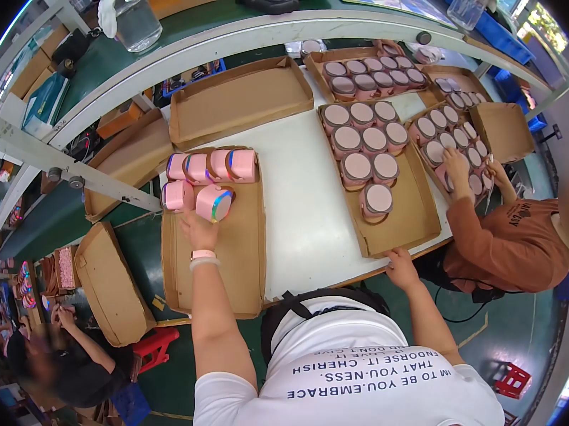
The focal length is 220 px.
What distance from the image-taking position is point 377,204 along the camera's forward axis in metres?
0.584

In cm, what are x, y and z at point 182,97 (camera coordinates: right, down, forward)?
(-41.6, -47.7, 73.9)

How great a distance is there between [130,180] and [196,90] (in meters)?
0.455

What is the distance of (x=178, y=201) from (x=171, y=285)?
267 mm

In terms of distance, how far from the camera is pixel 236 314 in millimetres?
524

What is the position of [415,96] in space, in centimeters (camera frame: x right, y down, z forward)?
(56.0, -50.8, 72.2)

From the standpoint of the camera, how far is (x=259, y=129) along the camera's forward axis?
0.690 m

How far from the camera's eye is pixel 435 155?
0.598 metres

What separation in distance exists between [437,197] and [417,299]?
42.5 centimetres

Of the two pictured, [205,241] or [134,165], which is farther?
[134,165]

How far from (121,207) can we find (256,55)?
0.878 m

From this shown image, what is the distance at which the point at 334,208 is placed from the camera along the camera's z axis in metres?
0.662

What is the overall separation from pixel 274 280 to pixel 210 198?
299 millimetres

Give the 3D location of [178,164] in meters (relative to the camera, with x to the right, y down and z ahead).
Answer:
(-0.329, -0.153, 0.612)

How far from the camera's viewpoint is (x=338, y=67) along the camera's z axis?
2.210ft

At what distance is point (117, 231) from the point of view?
0.681m

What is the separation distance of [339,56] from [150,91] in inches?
34.10

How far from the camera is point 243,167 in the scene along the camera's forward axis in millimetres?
607

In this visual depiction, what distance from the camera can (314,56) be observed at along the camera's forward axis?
71.8 cm

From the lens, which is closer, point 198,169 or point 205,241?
point 205,241
